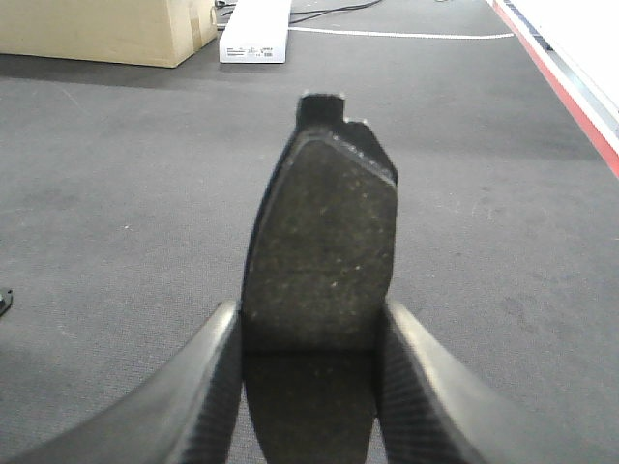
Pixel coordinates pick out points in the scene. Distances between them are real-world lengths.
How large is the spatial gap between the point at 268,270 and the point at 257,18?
113.9cm

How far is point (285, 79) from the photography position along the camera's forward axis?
0.95 meters

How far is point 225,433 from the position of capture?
0.319 ft

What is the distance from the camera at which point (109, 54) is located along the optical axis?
100.3 cm

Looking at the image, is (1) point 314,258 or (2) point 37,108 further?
(2) point 37,108

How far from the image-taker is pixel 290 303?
0.12 m

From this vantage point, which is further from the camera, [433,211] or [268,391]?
[433,211]

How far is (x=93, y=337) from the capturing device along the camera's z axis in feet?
1.39

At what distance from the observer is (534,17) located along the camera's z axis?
4.049ft

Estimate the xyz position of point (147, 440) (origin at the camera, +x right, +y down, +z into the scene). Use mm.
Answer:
(-22, 31, 66)

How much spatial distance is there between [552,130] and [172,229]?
0.61 metres

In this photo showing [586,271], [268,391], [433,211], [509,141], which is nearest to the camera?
[268,391]

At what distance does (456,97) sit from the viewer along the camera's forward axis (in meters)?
0.89

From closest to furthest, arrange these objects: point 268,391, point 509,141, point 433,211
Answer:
point 268,391 < point 433,211 < point 509,141

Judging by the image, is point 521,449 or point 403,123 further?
point 403,123

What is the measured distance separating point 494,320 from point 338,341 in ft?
1.21

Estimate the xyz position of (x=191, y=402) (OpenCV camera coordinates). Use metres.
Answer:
(-0.019, 0.030, 0.078)

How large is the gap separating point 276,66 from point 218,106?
235 millimetres

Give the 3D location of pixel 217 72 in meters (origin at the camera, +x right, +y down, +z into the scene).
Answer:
(-0.186, -0.298, 0.985)

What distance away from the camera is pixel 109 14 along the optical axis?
95.3 cm

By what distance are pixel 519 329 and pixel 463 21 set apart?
111.5 cm

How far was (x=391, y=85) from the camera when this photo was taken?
930mm

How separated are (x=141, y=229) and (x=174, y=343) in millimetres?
180
